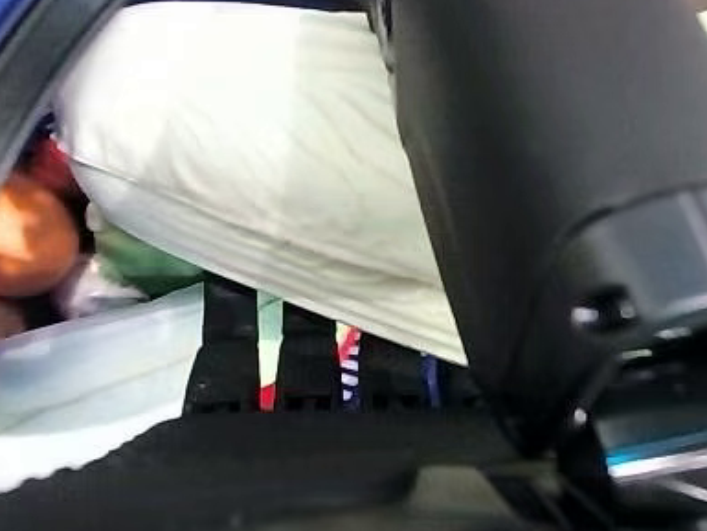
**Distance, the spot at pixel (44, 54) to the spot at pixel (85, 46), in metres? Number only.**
0.010

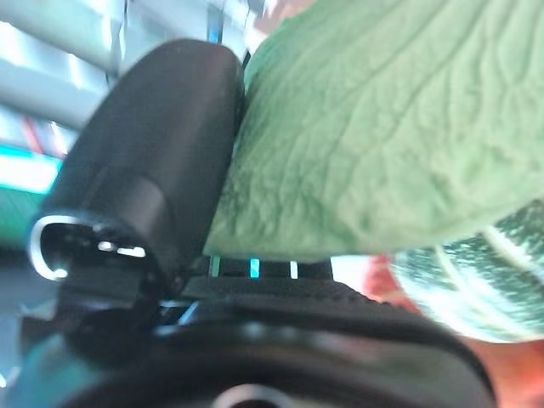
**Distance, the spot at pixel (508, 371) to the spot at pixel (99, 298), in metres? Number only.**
0.404

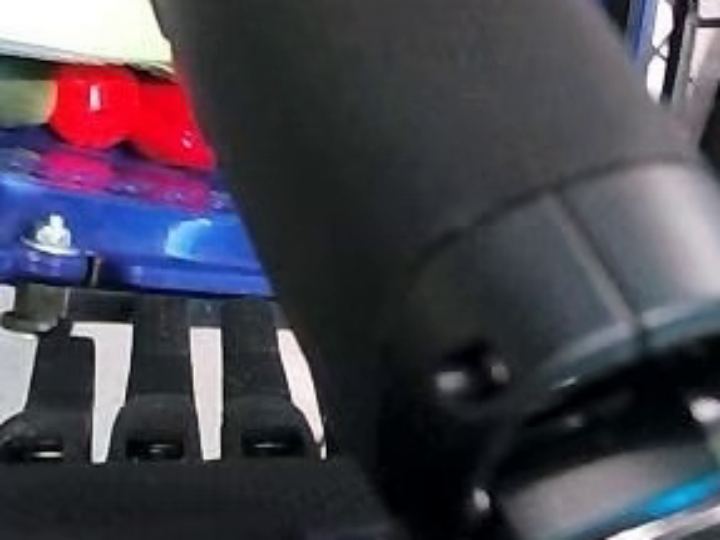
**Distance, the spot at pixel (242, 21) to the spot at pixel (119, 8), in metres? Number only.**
0.314

